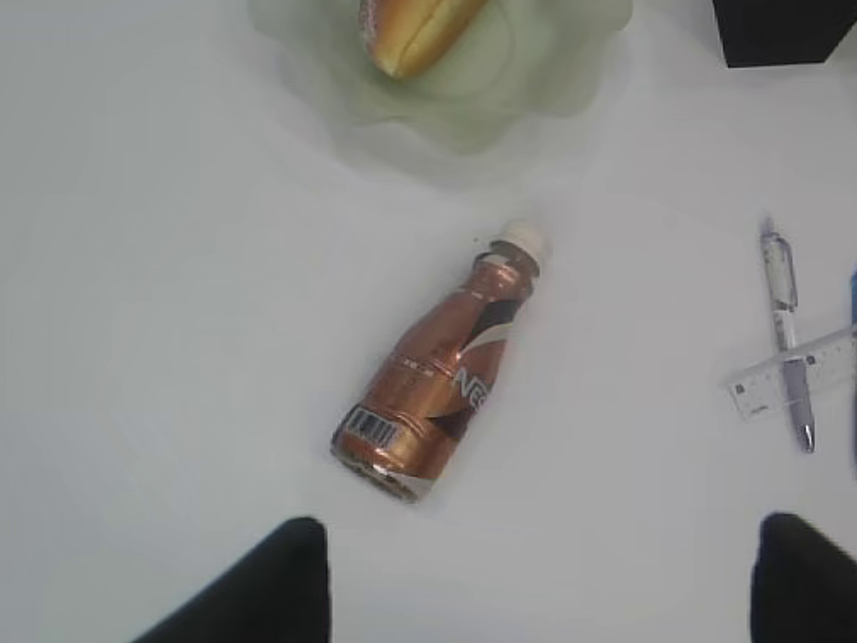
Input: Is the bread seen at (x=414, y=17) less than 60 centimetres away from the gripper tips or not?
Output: Yes
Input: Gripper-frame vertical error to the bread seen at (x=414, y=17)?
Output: 8.1 centimetres up
